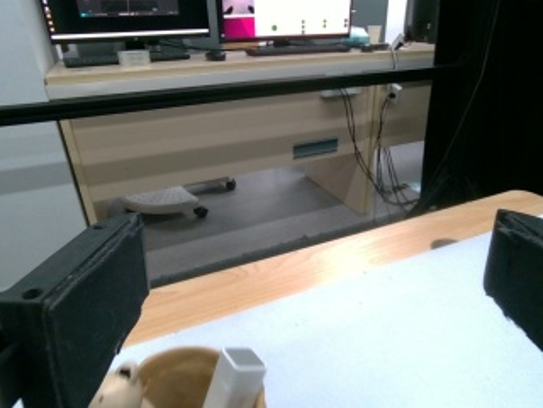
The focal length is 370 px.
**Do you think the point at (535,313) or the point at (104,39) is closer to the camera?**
the point at (535,313)

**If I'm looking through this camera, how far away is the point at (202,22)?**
5 ft

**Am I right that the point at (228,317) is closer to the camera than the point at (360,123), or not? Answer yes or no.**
yes

